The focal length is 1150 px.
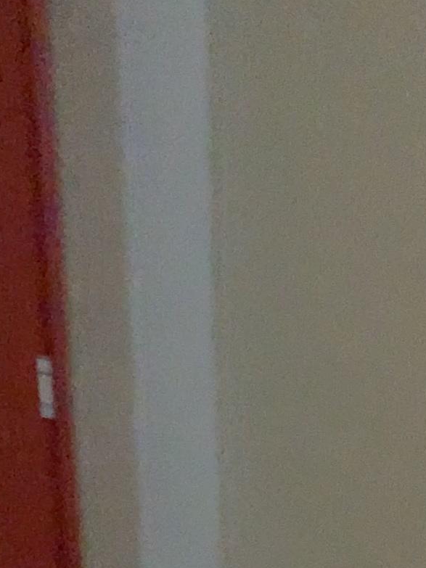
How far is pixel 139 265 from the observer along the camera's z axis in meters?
1.70

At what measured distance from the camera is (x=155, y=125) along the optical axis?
1.72 m

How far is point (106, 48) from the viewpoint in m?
1.56

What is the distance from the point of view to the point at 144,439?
175cm

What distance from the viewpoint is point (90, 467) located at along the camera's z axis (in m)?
1.66

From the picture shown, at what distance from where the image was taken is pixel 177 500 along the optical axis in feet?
5.97

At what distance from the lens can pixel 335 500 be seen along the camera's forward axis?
72.1 inches
